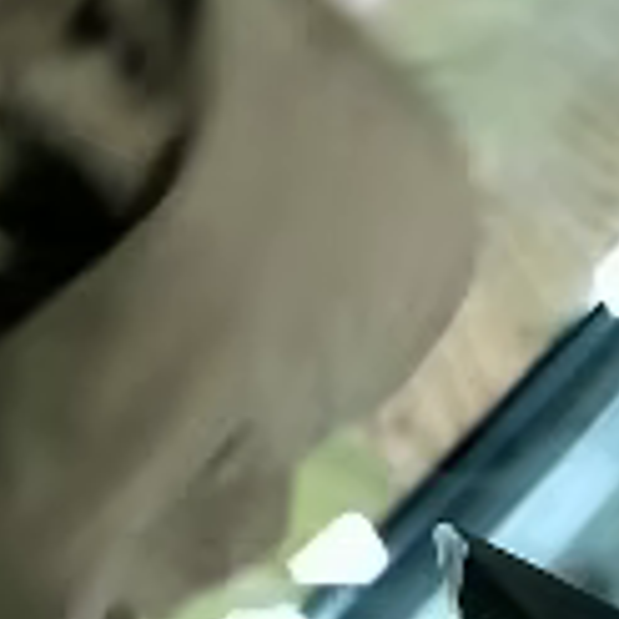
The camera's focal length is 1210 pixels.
Quick one: depth of the spot at pixel (259,540)? About 42.7 centimetres.
Give me the depth of the spot at pixel (339,460). About 44.6 centimetres.
From the viewpoint of this shot, is the spot at pixel (591,178) under 23 centimetres away? Return a boolean. false
Depth estimate for the spot at pixel (52,178), please. It's about 35.0 centimetres away.
Depth reading at the spot at pixel (601,148)? Approximately 52.5 centimetres.
please estimate depth for the spot at pixel (354,7) Roughly 43.4 centimetres from the viewpoint.
